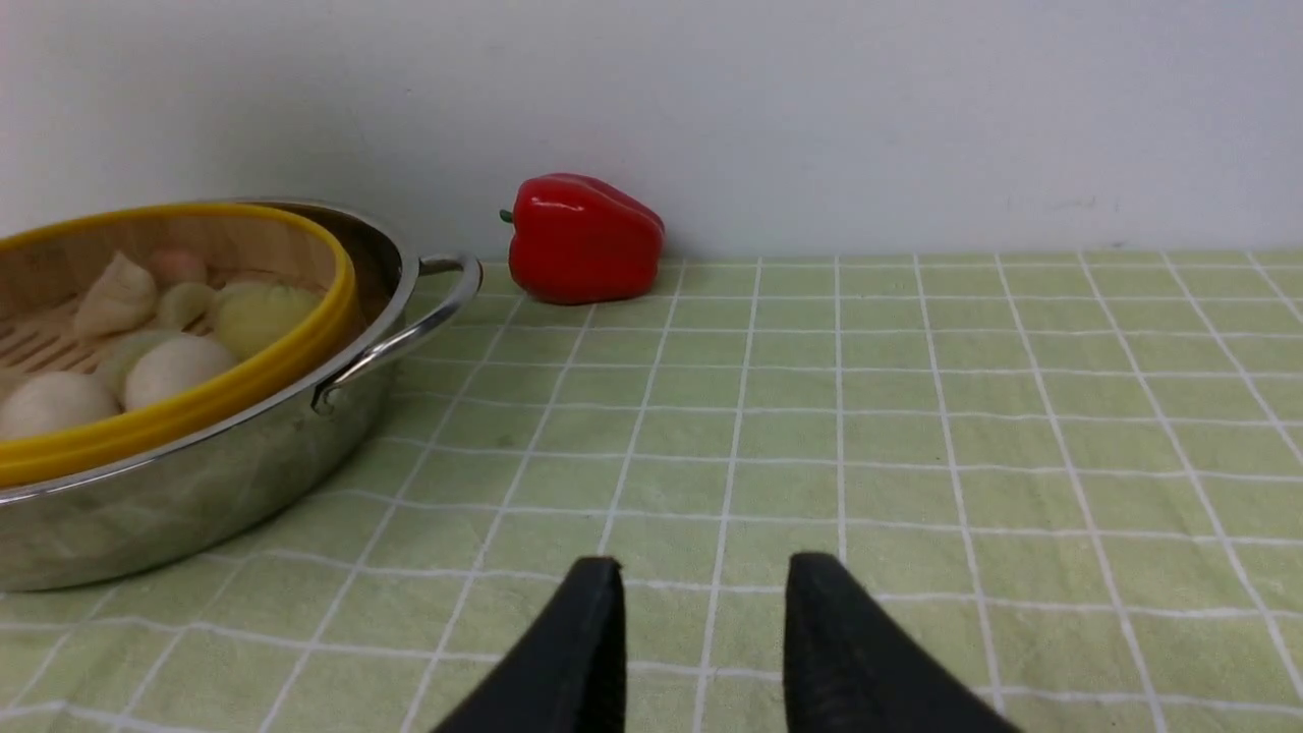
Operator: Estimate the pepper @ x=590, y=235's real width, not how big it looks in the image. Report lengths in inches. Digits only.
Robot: 3.0
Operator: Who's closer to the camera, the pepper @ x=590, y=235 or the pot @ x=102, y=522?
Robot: pot
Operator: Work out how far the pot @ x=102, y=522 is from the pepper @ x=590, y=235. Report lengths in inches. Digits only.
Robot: 9.7
